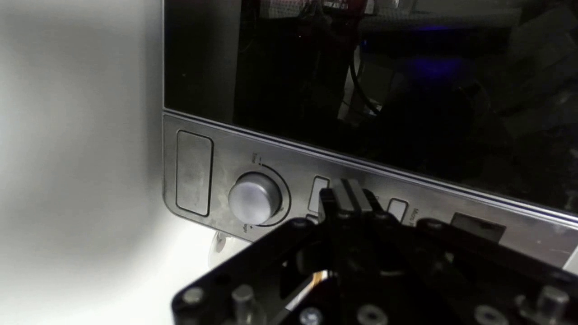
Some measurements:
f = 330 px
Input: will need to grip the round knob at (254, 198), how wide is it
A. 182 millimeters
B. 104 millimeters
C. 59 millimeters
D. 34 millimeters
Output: D
